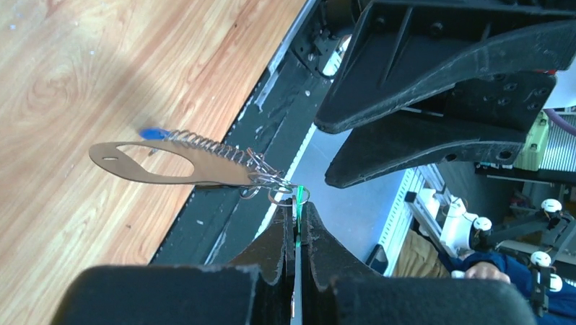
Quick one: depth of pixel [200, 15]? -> 36.2 centimetres
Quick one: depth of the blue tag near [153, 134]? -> 33.9 centimetres
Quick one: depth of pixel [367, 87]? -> 15.1 centimetres
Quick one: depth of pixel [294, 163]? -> 48.6 centimetres
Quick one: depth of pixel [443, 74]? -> 14.1 centimetres
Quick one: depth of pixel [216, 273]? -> 3.3 centimetres
